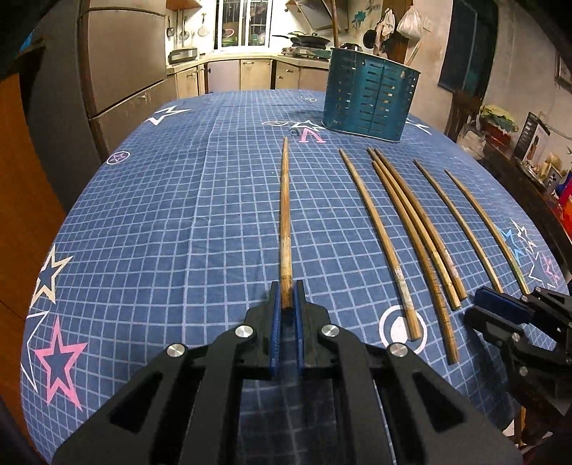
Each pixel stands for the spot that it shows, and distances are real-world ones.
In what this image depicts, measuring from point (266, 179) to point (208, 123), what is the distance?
205 mm

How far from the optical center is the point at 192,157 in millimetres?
235

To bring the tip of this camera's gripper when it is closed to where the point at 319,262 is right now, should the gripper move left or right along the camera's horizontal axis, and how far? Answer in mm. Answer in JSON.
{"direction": "right", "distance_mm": 22}

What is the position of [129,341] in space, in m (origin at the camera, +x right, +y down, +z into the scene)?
(-0.095, 0.063, 0.096)

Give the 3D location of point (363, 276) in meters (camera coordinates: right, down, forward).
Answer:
(0.052, 0.027, 0.142)

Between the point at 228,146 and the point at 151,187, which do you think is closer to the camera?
the point at 151,187

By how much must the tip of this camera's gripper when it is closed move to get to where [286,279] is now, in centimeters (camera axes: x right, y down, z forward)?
(-0.1, -0.8, 0.4)

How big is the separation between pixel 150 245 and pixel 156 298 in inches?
1.88

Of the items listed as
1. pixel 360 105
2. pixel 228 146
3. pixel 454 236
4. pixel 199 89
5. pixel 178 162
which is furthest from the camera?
pixel 199 89

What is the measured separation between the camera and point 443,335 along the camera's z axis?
111mm

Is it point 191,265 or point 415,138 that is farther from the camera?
point 415,138

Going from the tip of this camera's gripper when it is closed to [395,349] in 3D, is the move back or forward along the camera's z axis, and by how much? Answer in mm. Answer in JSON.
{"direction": "back", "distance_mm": 66}

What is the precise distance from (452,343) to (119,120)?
842 mm

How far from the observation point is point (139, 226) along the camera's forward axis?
157 mm

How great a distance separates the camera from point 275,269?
5.56 inches

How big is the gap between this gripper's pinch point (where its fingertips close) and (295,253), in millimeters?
32

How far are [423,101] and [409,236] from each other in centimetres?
156.0

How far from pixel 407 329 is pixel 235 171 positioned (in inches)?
8.11

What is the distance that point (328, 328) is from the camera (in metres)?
0.08

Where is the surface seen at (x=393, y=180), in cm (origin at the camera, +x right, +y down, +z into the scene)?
(12.0, -6.4, 22.3)

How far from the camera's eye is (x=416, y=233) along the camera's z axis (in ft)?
0.57

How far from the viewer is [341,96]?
27.9 centimetres

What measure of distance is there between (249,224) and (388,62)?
1.001ft

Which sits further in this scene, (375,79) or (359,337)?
(375,79)

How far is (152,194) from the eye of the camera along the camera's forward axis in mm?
186

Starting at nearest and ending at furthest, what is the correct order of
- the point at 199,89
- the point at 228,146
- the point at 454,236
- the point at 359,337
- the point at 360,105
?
the point at 359,337
the point at 454,236
the point at 228,146
the point at 360,105
the point at 199,89

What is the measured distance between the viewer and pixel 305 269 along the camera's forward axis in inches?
5.63
